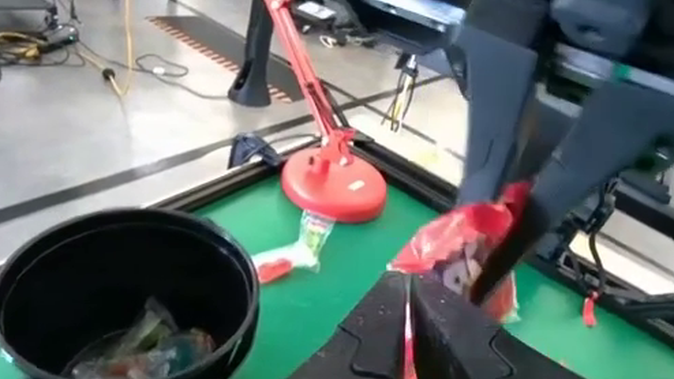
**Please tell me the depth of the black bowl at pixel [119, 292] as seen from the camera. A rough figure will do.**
35 cm

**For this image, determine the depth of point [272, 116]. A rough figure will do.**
264 cm

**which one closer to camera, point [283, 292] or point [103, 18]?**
Point [283, 292]

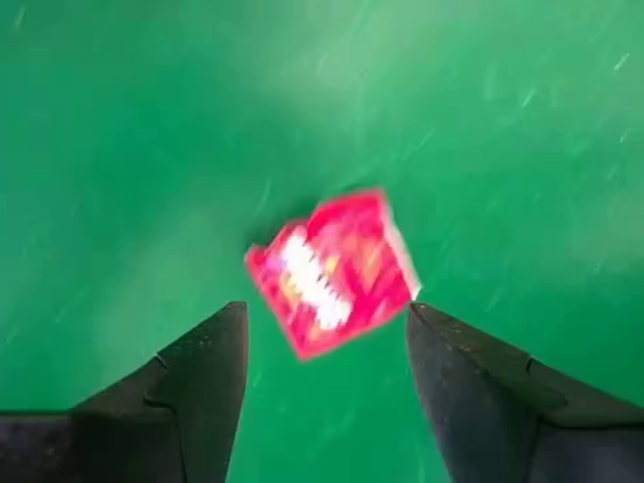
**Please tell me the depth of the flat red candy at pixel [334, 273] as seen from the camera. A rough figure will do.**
22 cm

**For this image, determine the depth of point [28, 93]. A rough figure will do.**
16 cm

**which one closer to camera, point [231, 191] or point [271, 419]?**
Point [231, 191]

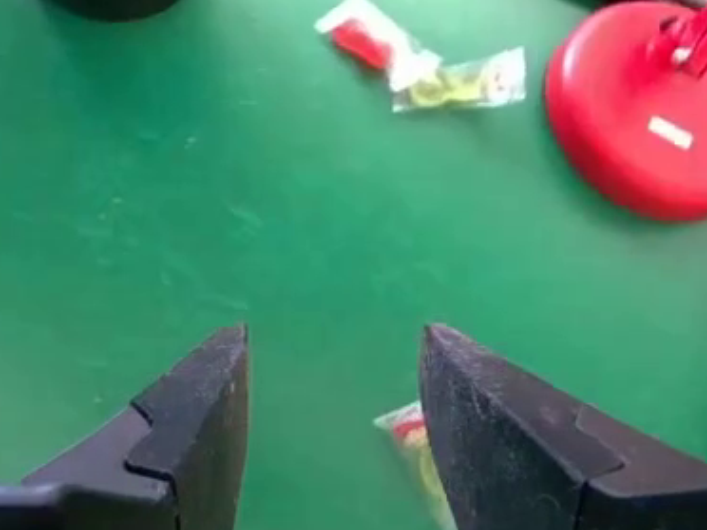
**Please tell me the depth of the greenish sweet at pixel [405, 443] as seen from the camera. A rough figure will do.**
32 cm

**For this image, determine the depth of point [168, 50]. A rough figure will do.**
36 cm

